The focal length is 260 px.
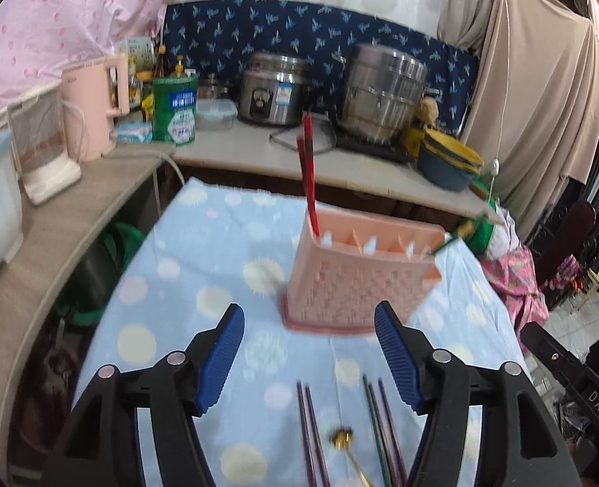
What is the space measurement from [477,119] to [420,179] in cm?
54.7

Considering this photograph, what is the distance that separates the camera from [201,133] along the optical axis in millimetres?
697

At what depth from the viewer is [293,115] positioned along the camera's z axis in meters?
0.829

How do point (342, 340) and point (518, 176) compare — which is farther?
point (518, 176)

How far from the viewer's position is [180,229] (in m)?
0.400

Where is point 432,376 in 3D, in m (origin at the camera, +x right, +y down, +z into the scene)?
(0.042, 0.043, 0.067)

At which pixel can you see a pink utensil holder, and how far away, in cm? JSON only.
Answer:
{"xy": [349, 276], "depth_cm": 25.2}

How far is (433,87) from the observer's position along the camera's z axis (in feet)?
2.883

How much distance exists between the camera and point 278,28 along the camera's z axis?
2.556 ft

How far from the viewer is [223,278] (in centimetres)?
34.7

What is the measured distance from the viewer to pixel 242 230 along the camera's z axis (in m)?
0.432

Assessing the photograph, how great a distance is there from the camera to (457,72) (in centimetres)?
79.9

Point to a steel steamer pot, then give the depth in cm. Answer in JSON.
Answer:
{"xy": [381, 91], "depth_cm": 64.8}

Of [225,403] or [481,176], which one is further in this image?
[481,176]

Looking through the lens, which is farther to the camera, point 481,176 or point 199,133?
point 481,176

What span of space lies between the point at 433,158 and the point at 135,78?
104.1cm

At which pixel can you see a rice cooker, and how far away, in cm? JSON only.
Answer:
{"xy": [271, 91], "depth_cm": 72.3}

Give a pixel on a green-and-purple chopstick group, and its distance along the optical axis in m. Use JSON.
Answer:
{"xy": [381, 432], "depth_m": 0.224}

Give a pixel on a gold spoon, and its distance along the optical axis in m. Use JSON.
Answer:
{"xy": [344, 440], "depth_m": 0.210}

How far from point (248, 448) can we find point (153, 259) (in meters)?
0.283

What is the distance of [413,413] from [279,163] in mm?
587

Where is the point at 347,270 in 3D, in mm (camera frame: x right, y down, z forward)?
(46, 26, 245)
